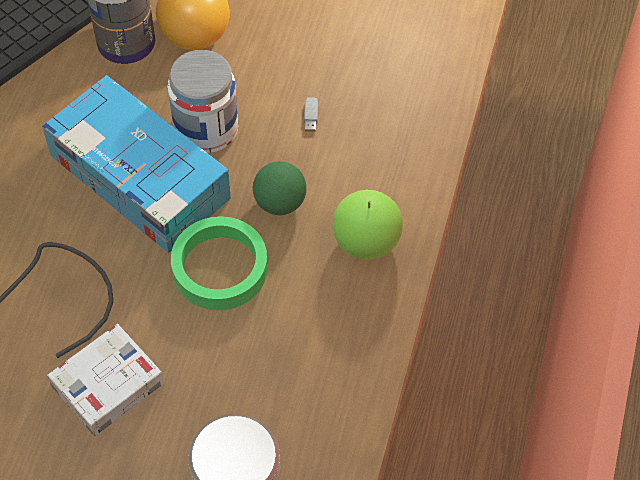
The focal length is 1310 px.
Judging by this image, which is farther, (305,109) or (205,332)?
(305,109)

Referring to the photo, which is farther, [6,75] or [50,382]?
[6,75]

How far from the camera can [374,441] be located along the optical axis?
125.4 cm

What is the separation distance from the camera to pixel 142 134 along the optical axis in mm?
1371

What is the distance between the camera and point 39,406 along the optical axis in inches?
49.98

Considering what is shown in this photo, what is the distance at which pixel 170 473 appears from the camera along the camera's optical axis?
4.052 ft

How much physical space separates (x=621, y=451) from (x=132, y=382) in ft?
3.08

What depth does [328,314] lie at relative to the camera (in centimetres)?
132.5

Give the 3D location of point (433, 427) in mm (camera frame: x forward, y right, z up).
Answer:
(1949, 169, -280)

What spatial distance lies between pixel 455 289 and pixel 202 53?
0.82 metres

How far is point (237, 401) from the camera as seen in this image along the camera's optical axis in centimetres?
127.4

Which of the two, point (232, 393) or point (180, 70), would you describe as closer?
point (232, 393)

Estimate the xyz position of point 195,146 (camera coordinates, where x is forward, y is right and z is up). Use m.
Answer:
(1.364, -0.130, 0.098)

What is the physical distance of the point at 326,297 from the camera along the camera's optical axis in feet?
4.38

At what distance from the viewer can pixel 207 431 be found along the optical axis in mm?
1220

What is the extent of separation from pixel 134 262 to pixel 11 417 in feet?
0.67

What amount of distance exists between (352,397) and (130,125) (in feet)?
1.22
